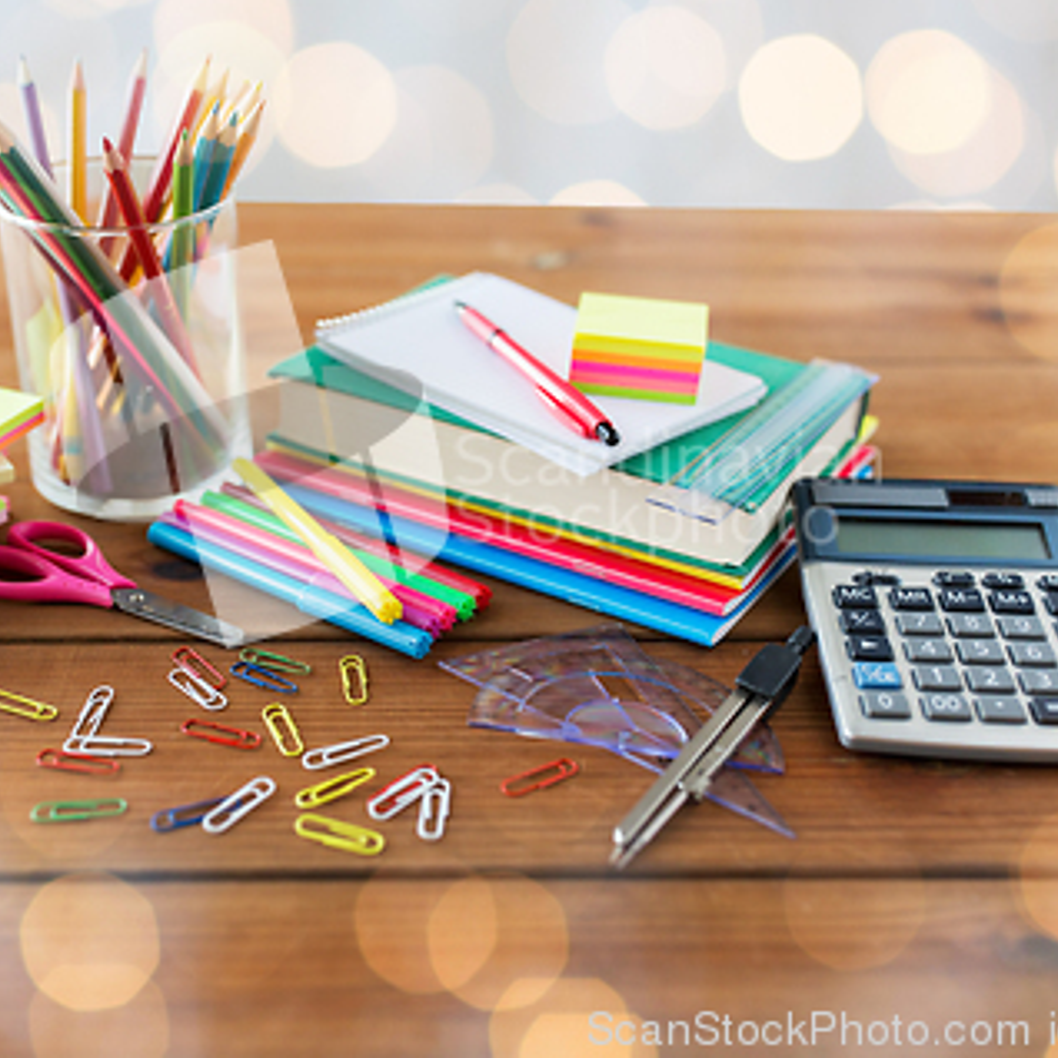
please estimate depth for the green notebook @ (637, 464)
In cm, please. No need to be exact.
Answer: 72 cm.
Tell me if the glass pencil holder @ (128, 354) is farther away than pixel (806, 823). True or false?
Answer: True.
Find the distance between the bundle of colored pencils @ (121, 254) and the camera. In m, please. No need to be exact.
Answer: 0.72 m.
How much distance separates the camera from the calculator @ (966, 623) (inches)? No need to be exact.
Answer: 27 in.
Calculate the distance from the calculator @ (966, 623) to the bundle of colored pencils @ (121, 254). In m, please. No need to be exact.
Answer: 0.34 m.
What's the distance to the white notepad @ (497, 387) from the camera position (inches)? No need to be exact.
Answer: 30 in.
